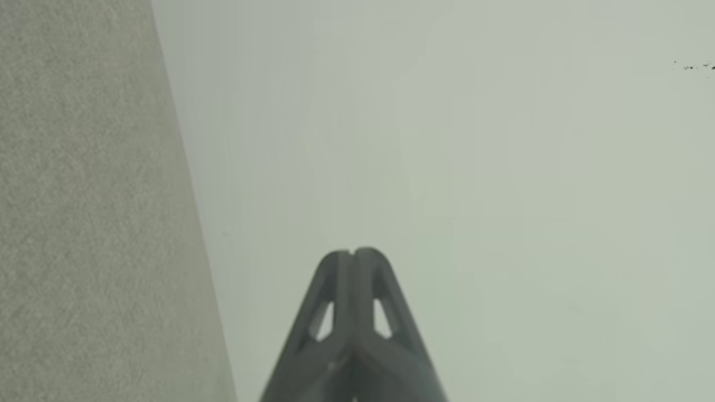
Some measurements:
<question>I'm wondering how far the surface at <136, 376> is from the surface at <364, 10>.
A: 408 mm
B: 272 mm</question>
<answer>A</answer>
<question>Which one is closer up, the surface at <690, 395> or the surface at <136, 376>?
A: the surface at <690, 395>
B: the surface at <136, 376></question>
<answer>B</answer>
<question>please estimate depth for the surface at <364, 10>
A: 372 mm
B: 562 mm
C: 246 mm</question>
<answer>B</answer>
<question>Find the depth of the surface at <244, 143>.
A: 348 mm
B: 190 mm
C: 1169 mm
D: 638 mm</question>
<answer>D</answer>
